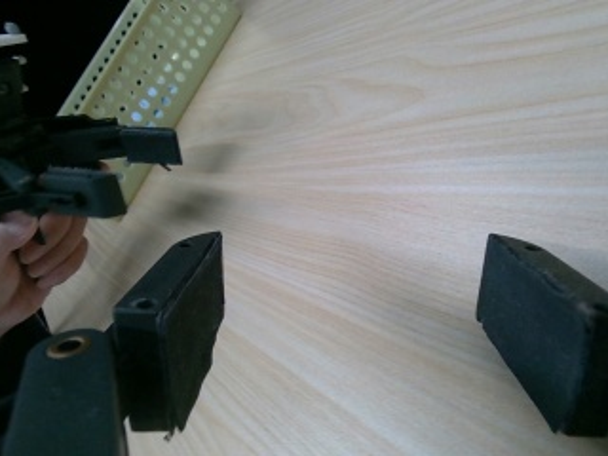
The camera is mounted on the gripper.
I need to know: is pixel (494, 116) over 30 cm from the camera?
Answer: no
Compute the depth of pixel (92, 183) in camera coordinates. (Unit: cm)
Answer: 20.6
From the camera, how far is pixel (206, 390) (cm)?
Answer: 19.9
